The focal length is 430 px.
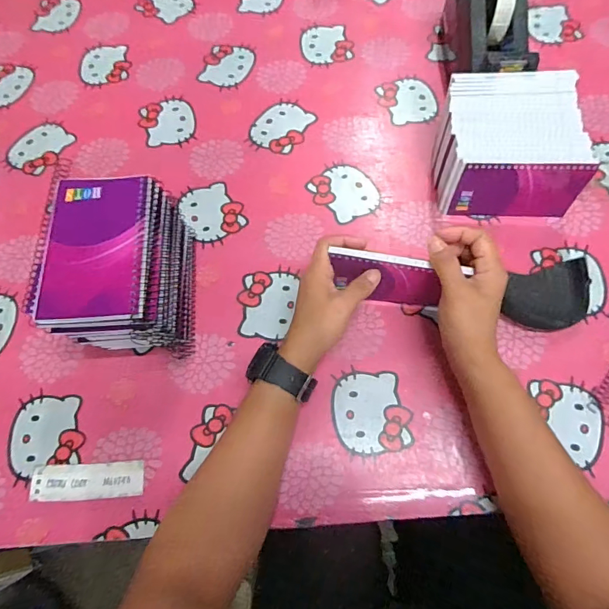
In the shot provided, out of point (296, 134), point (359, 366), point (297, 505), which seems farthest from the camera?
point (296, 134)

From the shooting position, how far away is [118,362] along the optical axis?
44.7 cm

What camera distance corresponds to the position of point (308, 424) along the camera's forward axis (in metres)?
0.417

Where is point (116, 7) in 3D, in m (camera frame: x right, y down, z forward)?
(-0.292, -0.459, 0.658)

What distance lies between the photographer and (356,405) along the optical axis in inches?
16.55

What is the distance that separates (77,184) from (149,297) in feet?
0.402

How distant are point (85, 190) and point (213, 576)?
33.4 cm

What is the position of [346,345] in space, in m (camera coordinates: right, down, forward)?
(0.043, 0.043, 0.442)

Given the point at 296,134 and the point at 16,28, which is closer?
the point at 296,134

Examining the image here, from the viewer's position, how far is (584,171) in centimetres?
43.0

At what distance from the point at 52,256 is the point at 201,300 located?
6.04 inches

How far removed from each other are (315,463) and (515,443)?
0.175 metres

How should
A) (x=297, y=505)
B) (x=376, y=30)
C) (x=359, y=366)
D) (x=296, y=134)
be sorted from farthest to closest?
(x=376, y=30) → (x=296, y=134) → (x=359, y=366) → (x=297, y=505)

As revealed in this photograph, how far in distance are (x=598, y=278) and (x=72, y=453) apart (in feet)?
1.862

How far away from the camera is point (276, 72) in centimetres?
59.3

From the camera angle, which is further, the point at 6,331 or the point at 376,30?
the point at 376,30

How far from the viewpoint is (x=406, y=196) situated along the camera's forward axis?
505mm

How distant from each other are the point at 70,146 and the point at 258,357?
16.04 inches

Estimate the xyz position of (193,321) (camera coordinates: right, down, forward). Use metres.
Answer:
(-0.120, 0.019, 0.457)

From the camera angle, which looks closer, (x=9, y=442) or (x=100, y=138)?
(x=9, y=442)

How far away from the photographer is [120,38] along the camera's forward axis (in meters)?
0.635

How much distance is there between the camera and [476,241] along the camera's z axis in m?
0.372

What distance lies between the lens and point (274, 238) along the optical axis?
495 millimetres
